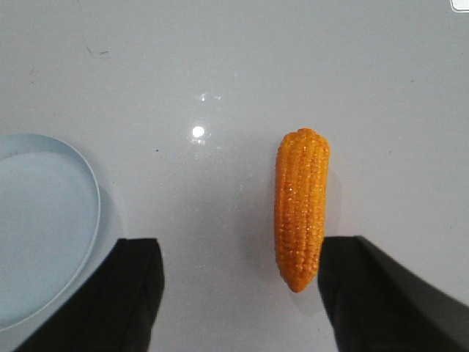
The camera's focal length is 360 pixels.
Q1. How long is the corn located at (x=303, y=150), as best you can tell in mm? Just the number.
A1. 137

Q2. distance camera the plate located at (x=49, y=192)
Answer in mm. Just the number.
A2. 373

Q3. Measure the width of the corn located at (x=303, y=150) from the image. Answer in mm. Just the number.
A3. 40

